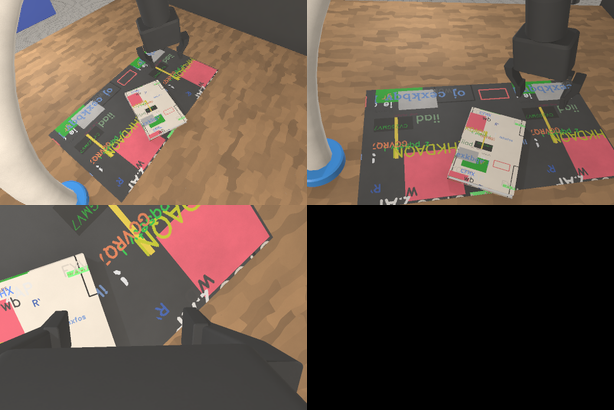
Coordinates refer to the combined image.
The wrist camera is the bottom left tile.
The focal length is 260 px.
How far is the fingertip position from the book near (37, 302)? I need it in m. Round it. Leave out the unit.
0.13
